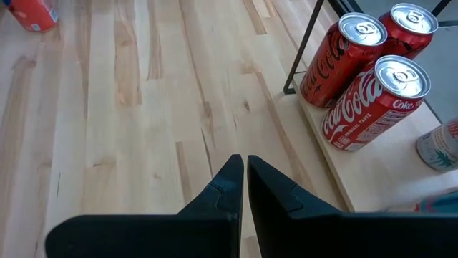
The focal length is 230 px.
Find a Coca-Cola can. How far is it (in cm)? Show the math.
Location: (385, 93)
Edges: (353, 82), (394, 123)
Size in the image = √((394 − 353)² + (123 − 82)²) = 58 px
Real size ≈ 6.0 cm
Depth = focal length × real size / size in the image = 230 × 6.0 / 58 = 23.8 cm
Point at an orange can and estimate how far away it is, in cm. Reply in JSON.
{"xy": [33, 13], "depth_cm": 41.5}
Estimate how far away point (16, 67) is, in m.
0.407
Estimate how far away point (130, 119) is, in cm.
37.4
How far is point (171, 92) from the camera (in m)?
0.403
